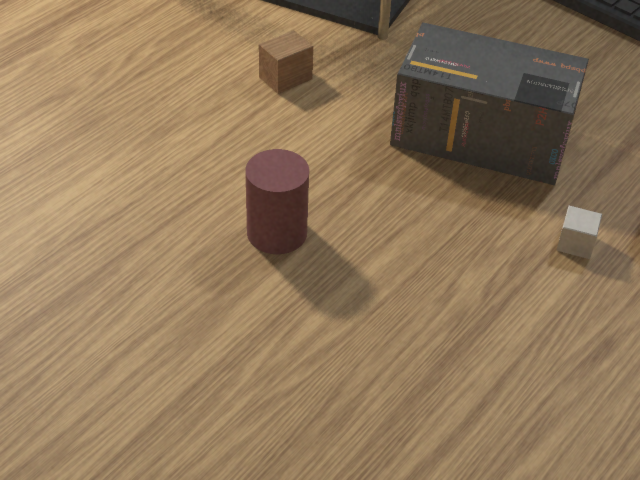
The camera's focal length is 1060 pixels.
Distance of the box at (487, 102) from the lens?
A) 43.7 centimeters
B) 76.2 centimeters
B
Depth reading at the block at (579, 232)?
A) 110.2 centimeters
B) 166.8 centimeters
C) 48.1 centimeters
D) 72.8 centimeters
D
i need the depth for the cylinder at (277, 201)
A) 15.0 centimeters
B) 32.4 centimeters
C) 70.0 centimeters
C
